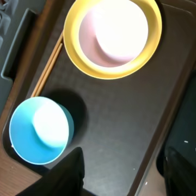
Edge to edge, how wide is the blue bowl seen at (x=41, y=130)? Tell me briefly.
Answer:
Somewhere near 0.116 metres.
